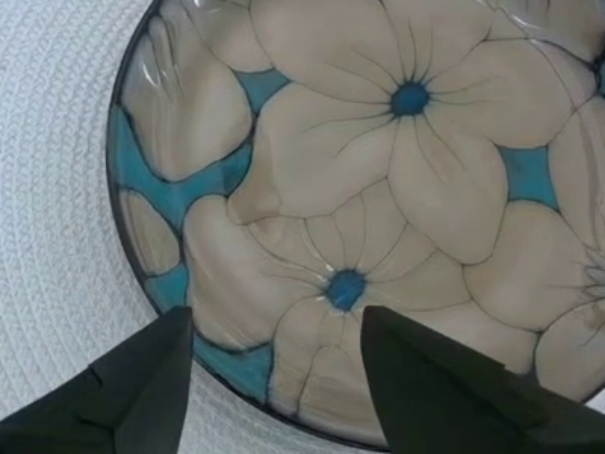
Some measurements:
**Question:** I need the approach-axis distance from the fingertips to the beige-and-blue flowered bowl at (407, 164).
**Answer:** Roughly 9.7 cm.

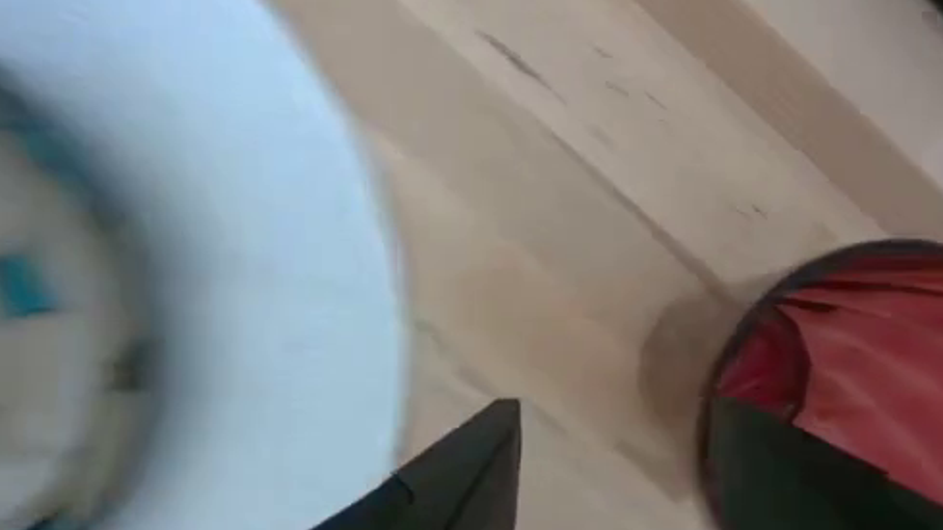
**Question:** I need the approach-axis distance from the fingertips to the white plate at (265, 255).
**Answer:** Roughly 12.4 cm.

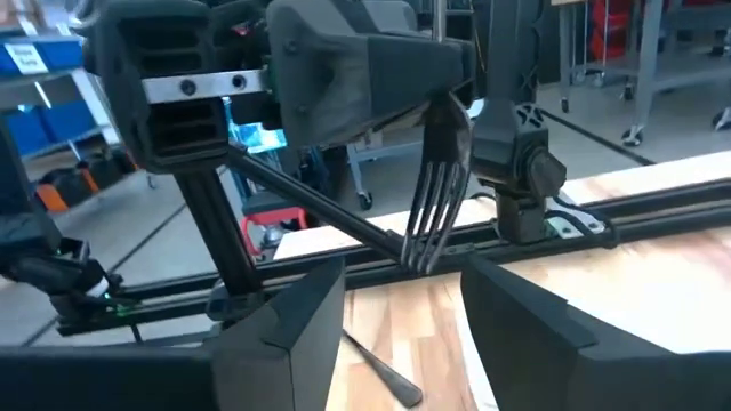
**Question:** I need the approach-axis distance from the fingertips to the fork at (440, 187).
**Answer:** Roughly 7.0 cm.

